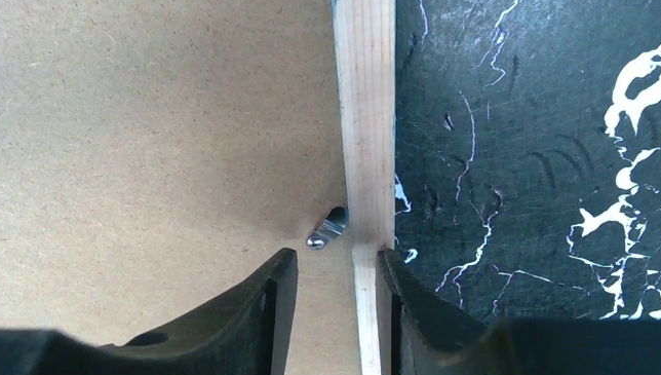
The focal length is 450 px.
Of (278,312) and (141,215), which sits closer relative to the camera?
(278,312)

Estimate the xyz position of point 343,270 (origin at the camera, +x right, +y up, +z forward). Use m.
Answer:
(0.005, -0.032, 0.172)

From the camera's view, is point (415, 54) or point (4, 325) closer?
point (415, 54)

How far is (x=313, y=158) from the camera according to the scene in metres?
0.142

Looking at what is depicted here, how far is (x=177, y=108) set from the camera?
134 millimetres

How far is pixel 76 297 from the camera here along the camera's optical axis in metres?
0.190

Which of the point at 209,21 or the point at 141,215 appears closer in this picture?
the point at 209,21

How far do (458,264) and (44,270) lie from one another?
0.166 metres

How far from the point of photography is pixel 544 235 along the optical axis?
166mm

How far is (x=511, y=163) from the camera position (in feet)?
0.485

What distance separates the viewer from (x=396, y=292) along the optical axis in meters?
0.101

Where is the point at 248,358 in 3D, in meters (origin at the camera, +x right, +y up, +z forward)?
(-0.017, -0.035, 0.091)

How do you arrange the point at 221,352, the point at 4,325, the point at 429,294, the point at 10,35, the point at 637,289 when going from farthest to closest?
the point at 4,325 > the point at 637,289 > the point at 10,35 > the point at 429,294 > the point at 221,352

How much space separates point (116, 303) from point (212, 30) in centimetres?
13.0

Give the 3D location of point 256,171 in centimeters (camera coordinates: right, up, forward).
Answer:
(-2.4, 0.5, 14.6)

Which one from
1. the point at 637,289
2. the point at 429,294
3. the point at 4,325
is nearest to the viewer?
the point at 429,294

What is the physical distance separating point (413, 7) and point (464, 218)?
0.259ft

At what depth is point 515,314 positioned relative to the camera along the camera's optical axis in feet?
0.644

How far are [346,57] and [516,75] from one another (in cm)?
5.4

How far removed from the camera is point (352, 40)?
0.352 feet

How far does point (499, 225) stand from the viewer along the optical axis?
165 millimetres

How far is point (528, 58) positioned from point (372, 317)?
10.7 cm

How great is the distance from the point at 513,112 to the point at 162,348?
118 millimetres
